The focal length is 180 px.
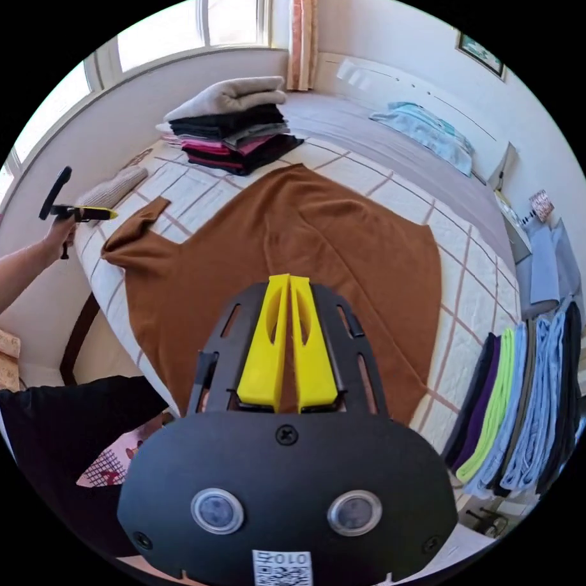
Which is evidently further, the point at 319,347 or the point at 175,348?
the point at 175,348

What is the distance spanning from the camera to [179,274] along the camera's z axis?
1.000ft

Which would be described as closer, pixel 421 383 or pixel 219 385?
pixel 219 385

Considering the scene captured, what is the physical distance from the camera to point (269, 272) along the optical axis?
0.309 metres

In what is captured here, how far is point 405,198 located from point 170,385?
2.395 feet

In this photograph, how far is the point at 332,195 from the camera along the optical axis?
39.6 cm

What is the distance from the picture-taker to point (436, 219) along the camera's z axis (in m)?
0.415

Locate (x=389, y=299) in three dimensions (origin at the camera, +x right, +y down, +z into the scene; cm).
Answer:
(17.8, 1.1, 30.3)

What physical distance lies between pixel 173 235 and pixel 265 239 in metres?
0.224

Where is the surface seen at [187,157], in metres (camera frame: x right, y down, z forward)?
(-0.396, -0.518, 0.490)

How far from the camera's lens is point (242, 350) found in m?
0.073

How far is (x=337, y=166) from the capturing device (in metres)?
0.466

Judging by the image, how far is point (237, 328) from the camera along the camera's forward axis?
0.268 ft

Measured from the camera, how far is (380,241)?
13.80 inches

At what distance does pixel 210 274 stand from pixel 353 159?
0.586 metres

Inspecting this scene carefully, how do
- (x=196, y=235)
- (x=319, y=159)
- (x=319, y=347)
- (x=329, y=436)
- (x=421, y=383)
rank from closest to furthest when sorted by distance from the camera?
(x=329, y=436) < (x=319, y=347) < (x=421, y=383) < (x=196, y=235) < (x=319, y=159)

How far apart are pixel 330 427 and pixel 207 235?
0.387m

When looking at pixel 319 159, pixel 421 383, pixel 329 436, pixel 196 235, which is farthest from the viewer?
pixel 319 159

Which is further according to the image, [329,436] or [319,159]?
[319,159]

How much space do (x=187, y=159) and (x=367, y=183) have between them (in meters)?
0.624

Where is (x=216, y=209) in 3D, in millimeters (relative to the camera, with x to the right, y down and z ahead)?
(-181, -199, 375)

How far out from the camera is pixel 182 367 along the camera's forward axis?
9.74 inches

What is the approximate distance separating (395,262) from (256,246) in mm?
283
